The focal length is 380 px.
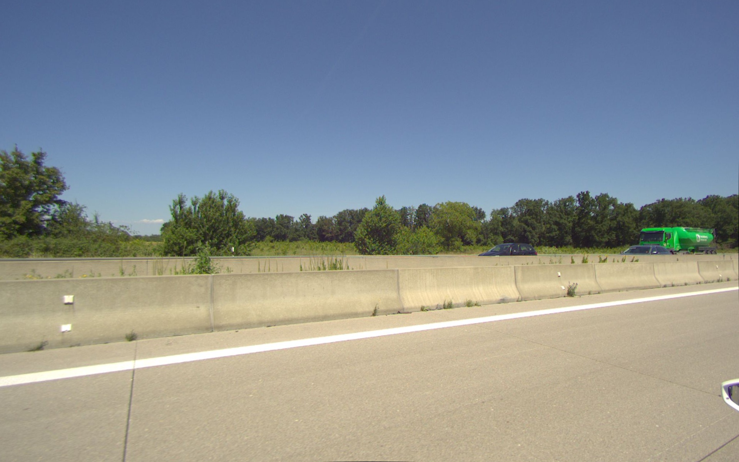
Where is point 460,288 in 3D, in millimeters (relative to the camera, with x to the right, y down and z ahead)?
(1986, 1184, 8483)

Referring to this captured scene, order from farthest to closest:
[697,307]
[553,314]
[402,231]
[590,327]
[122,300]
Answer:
[402,231] > [697,307] > [553,314] > [590,327] > [122,300]

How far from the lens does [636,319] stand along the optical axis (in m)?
7.11

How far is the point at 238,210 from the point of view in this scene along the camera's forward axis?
30.5 metres

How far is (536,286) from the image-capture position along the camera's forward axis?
9778 millimetres

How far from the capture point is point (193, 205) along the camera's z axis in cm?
2875

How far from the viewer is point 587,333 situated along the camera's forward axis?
595 centimetres

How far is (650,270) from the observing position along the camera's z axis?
1303 cm

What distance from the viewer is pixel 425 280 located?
8074 millimetres

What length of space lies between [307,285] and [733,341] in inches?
263

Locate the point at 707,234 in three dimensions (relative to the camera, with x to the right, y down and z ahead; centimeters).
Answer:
(4104, 5, 4646)

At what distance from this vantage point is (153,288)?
5.54m

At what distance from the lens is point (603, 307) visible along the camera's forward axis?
26.8ft

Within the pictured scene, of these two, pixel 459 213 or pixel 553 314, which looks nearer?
pixel 553 314

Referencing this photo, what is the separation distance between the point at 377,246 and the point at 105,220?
73.5 feet

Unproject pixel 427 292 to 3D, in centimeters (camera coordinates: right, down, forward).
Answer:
(117, 118, 799)

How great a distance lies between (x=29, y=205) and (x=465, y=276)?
1819cm

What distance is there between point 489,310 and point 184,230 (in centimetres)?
2436

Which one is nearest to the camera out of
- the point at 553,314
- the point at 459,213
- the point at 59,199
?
the point at 553,314

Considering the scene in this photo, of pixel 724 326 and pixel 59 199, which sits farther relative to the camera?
pixel 59 199

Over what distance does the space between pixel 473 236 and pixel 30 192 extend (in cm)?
7087

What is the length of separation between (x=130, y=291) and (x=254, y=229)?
2572cm

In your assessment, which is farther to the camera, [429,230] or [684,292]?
[429,230]
